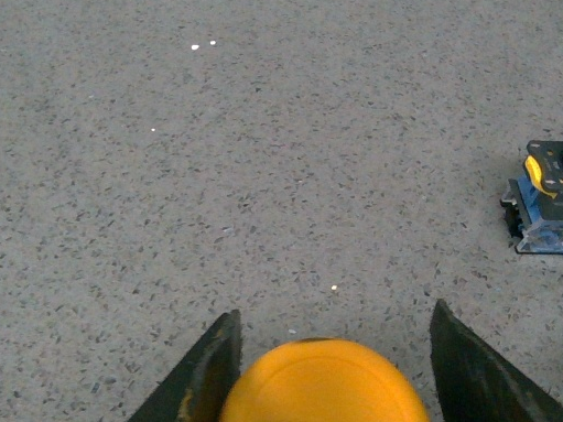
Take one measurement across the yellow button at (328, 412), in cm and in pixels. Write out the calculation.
Actual size ≈ 3.6 cm
Edges: (223, 412), (425, 412)
Size in the image = 425 - 223 = 202 px
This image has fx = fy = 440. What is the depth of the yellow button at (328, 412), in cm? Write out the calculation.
Depth = focal length · actual size / size in the image = 440 · 3.6 / 202 = 7.8 cm
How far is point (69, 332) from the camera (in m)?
0.167
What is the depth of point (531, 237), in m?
0.178
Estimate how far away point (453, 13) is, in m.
0.305
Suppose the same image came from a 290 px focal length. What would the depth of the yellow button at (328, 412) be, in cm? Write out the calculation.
Depth = focal length · actual size / size in the image = 290 · 3.6 / 202 = 5.2 cm
